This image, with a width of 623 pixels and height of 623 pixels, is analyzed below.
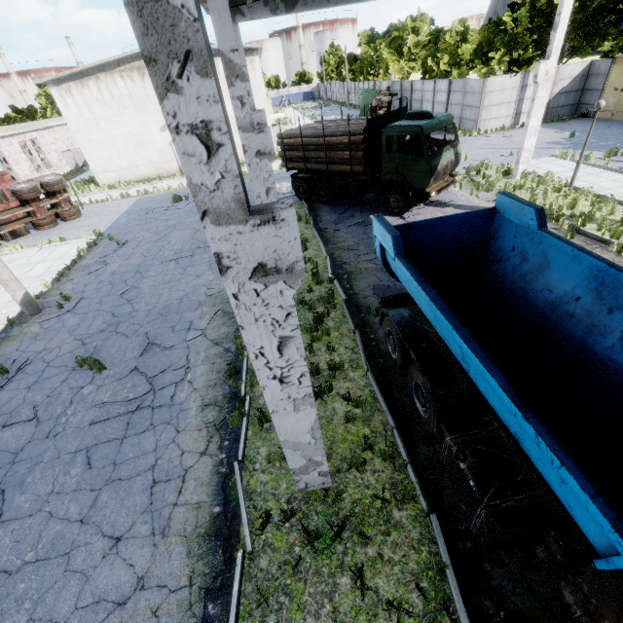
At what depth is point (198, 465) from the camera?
6.07 metres

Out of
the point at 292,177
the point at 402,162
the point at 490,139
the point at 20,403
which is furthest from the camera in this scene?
the point at 490,139

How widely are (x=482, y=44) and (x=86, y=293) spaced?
115 ft

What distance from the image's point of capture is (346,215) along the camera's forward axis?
50.6 feet

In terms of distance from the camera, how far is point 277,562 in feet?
15.4

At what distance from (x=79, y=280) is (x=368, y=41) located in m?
65.0

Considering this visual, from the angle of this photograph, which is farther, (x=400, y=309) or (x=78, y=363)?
(x=78, y=363)

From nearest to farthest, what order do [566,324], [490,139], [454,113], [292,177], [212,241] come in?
1. [212,241]
2. [566,324]
3. [292,177]
4. [490,139]
5. [454,113]

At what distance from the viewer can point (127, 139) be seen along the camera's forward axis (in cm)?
2664

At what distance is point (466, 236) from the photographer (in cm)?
690

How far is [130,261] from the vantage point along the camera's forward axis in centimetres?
1447

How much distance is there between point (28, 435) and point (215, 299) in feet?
19.2

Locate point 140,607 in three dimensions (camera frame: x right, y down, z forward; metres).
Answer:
(-2.43, 4.22, 4.43)

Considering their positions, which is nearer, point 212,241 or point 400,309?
point 212,241

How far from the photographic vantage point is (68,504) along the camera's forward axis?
5.81m

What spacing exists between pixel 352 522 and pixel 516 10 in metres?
34.3

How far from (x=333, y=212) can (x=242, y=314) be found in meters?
14.0

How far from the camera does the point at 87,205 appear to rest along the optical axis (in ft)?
79.5

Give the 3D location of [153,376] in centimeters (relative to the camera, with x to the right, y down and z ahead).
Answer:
(-412, 169, 811)

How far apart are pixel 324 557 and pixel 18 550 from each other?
5.22m

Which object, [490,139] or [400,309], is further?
[490,139]

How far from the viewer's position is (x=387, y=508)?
5059 millimetres

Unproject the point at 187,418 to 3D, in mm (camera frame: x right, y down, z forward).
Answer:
(-2792, 2398, 7008)
